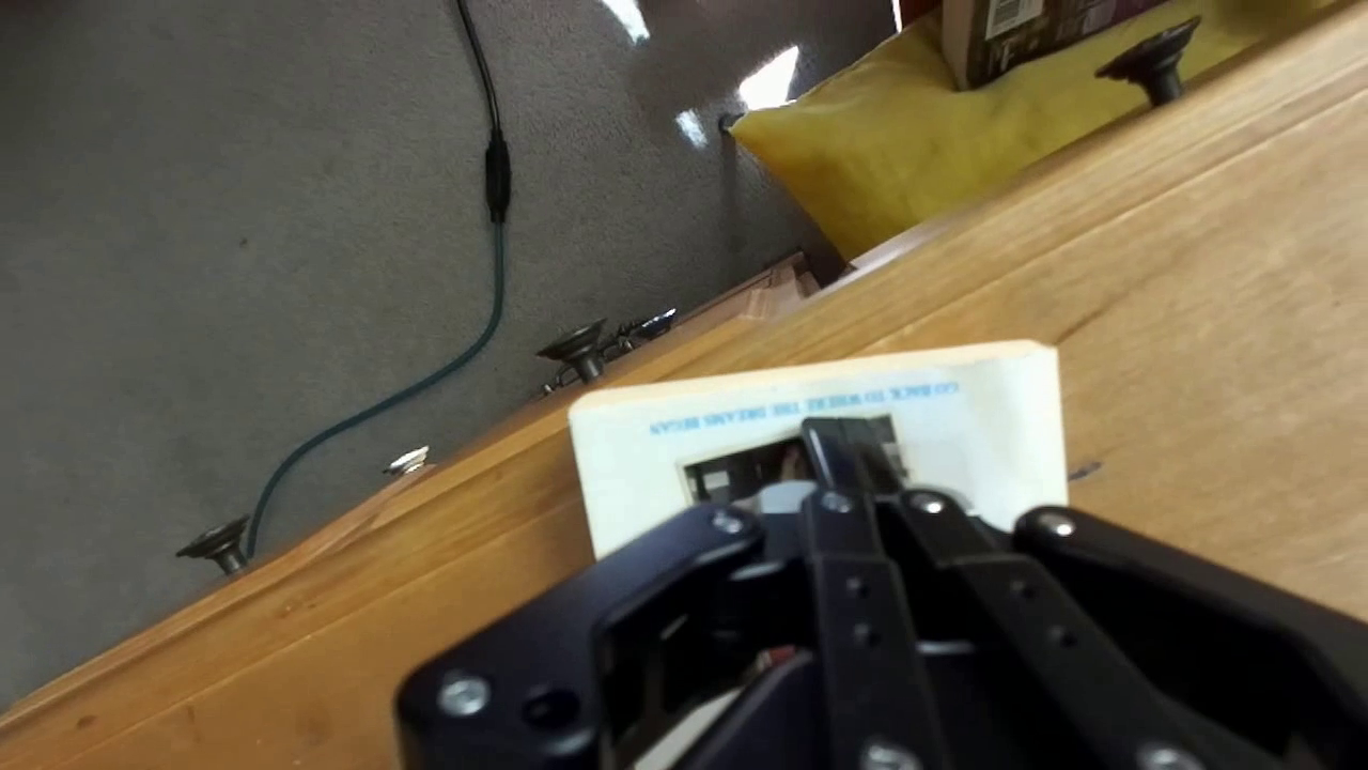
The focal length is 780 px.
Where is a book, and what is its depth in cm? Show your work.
Pixel: (686, 442)
Edges: (581, 482), (1061, 429)
Size in pixels = √((1061 - 581)² + (482 - 429)²) = 483 px
Real size ≈ 10.5 cm
Distance from the camera = focal length × real size / size in pixels = 780 × 10.5 / 483 = 17.0 cm
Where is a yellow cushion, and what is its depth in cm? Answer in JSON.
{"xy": [890, 145], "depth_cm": 41.2}
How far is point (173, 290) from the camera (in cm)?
102.9
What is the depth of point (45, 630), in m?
1.18
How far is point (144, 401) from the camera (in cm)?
106.9
